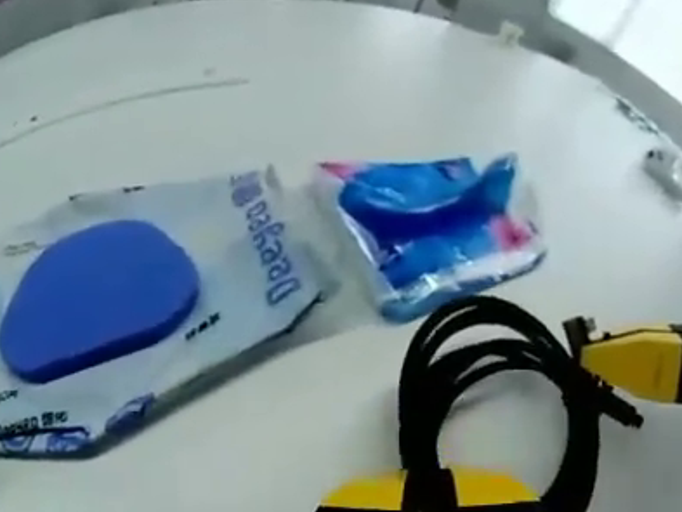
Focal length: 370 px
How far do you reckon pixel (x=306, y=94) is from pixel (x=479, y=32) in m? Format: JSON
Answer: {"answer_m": 0.940}
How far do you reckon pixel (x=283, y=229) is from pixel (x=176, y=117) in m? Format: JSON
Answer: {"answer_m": 0.183}
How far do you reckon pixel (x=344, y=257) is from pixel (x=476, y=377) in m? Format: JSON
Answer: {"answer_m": 0.080}
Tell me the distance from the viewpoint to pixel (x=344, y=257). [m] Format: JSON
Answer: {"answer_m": 0.170}
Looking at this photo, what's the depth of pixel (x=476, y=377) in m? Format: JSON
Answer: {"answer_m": 0.142}
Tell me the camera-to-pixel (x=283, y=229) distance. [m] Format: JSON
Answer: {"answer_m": 0.167}
